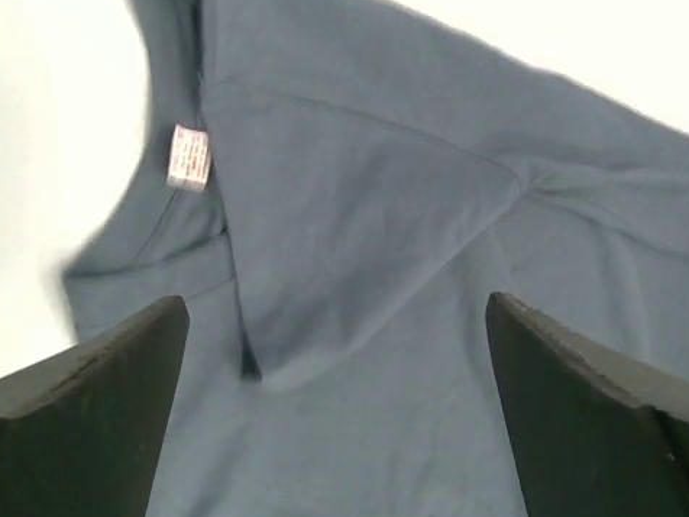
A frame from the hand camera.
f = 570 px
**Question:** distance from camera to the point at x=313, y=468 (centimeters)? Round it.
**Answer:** around 33 cm

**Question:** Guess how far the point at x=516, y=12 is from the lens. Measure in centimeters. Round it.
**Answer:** around 40 cm

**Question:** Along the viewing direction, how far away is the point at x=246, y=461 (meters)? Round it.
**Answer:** around 0.31 m

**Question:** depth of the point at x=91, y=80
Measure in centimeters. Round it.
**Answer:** around 26 cm

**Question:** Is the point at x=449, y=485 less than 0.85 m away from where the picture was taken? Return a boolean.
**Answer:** true

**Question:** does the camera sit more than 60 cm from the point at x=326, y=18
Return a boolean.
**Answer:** false

